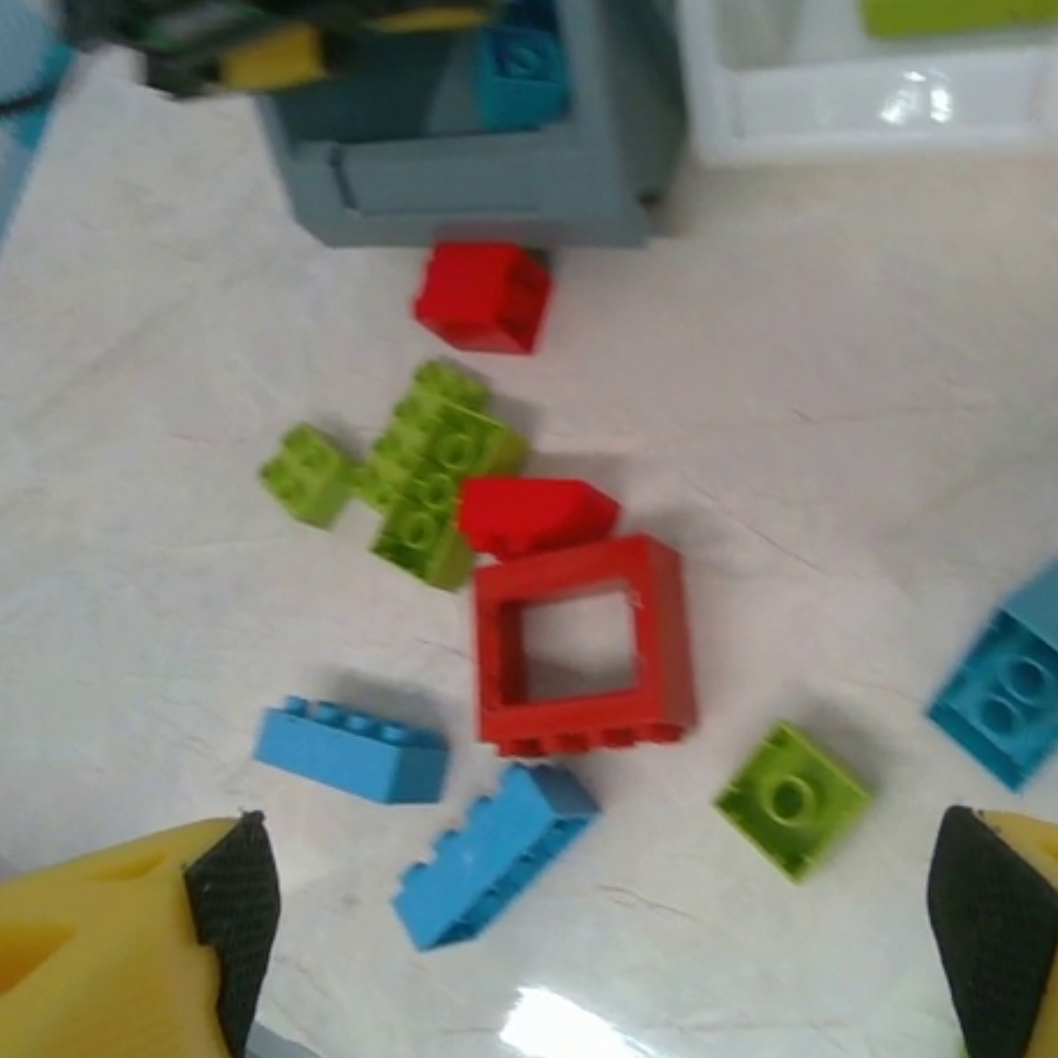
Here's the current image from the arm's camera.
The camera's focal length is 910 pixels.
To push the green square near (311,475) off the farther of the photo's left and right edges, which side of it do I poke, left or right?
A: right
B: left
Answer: B: left
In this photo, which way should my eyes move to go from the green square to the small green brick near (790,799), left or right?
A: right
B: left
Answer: A: right
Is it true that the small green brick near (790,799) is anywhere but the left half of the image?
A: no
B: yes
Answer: B: yes
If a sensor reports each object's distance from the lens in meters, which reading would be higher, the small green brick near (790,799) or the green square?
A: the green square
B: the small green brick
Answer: A: the green square
